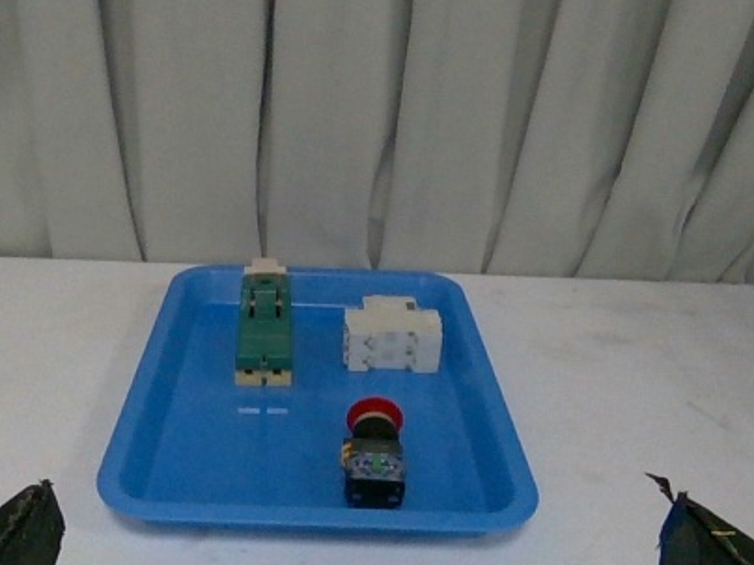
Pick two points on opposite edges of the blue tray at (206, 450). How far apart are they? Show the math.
Actual size ≈ 25.8 cm
Edge pixels: (128, 393), (505, 406)
Size in the image = √((505 − 128)² + (406 − 393)²) = 377 px
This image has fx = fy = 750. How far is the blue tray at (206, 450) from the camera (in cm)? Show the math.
Distance = focal length × actual size ÷ size in the image = 750 × 25.8 ÷ 377 = 51.3 cm
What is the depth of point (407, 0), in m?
0.592
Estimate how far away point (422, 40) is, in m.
0.601
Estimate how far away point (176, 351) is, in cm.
59.5
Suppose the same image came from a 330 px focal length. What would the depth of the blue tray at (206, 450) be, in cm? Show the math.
Distance = focal length × actual size ÷ size in the image = 330 × 25.8 ÷ 377 = 22.6 cm
